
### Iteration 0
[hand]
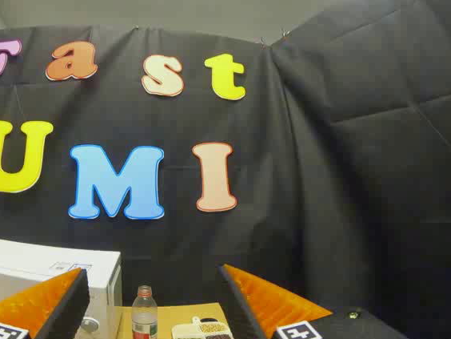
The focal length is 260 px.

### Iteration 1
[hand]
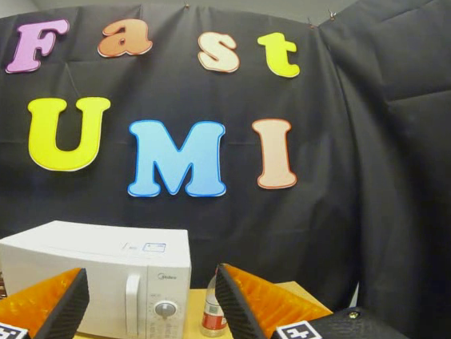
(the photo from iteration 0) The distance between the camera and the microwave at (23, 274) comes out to 14 inches.
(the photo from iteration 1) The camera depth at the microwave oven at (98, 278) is 16 inches.
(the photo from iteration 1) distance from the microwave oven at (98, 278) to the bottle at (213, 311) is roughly 10 inches
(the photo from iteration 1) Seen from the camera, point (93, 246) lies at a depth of 18 inches.
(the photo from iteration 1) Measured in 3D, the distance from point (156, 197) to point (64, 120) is 19 inches.
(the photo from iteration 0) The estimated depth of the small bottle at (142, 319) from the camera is 18 inches.
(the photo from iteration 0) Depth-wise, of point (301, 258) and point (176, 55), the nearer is point (301, 258).
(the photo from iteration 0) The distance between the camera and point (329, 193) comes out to 34 inches.
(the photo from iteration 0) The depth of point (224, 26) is 87 inches.
